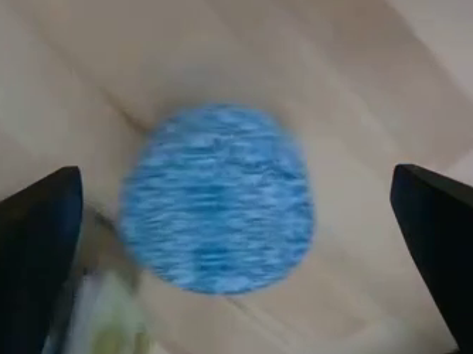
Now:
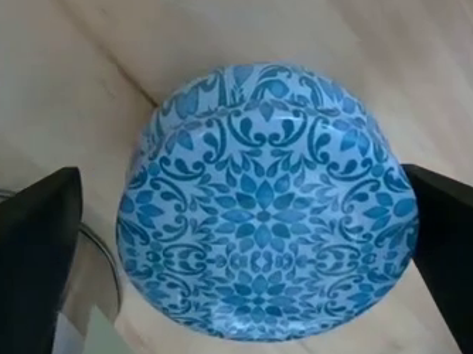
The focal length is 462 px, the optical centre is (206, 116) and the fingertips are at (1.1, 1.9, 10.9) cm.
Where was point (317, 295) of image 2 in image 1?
[251, 255]
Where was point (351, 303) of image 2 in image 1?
[277, 261]
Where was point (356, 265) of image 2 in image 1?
[272, 232]
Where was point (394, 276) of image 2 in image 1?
[303, 240]
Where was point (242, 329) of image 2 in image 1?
[204, 282]
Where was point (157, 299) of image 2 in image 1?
[146, 262]
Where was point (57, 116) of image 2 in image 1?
[79, 143]
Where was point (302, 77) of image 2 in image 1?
[235, 112]
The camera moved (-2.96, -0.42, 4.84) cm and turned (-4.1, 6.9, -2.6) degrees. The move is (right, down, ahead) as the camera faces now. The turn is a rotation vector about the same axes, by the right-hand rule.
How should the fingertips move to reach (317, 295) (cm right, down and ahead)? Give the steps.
Same point in image 1: (251, 255)
Lens distortion: small
Without the rotation = (251, 255) rotated by (4.1, -6.9, 2.6) degrees = (189, 220)
Shift in x = 189 − 317 = -128 px
Pixels from centre = 189 − 206 = -17 px
Depth = (focal length × move right − pixels from centre × move ahead) / shift = (462 × (-2.96) − (-17) × 4.84) / (-128) = (-1367.52 − (-82.28)) / (-128) = -1285.24 / (-128) = 10.0 cm
Right of the camera = (x − centre x) × depth / focal length = (317 − 206) × 10.0 / 462 = 2.4 cm
Down from the camera = (y − centre y) × depth / focal length = (295 − 116) × 10.0 / 462 = 3.9 cm
Offset = (right, down, depth) − fingertips = (2.4, 3.9, 10.0) − (1.1, 1.9, 10.9) = (1.3, 2.0, -0.9) cm
Is that point where the fingertips would close? maybe
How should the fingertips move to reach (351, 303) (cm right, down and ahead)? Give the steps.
Same point in image 1: (277, 261)
Lens distortion: small
Without the rotation = (277, 261) rotated by (4.1, -6.9, 2.6) degrees = (214, 226)
Shift in x = 214 − 351 = -137 px
Pixels from centre = 214 − 206 = 8 px
Depth = (focal length × move right − pixels from centre × move ahead) / shift = (462 × (-2.96) − 8 × 4.84) / (-137) = (-1367.52 − 38.72) / (-137) = -1406.24 / (-137) = 10.3 cm
Right of the camera = (x − centre x) × depth / focal length = (351 − 206) × 10.3 / 462 = 3.2 cm
Down from the camera = (y − centre y) × depth / focal length = (303 − 116) × 10.3 / 462 = 4.2 cm
Offset = (right, down, depth) − fingertips = (3.2, 4.2, 10.3) − (1.1, 1.9, 10.9) = (2.1, 2.3, -0.6) cm
Is that point where the fingertips would close? no
